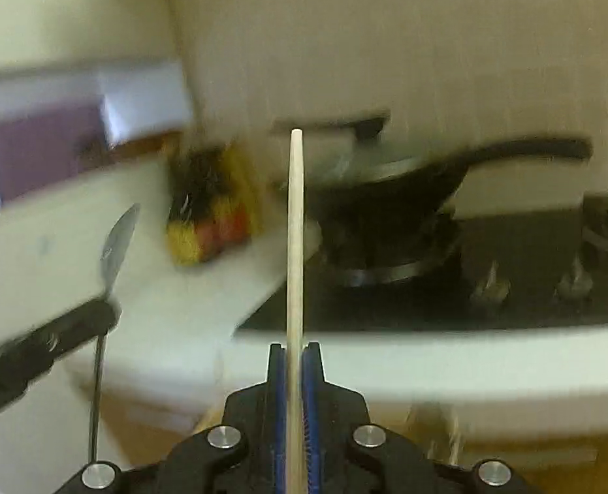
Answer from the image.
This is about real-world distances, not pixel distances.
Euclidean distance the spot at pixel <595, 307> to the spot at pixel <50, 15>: 0.995 m
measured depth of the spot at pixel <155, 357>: 0.489 m
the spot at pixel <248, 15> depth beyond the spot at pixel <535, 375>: 0.557 m
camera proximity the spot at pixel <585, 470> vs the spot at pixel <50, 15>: The spot at pixel <585, 470>
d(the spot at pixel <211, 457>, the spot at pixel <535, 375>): 0.316 m
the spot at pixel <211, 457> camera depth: 0.070 m
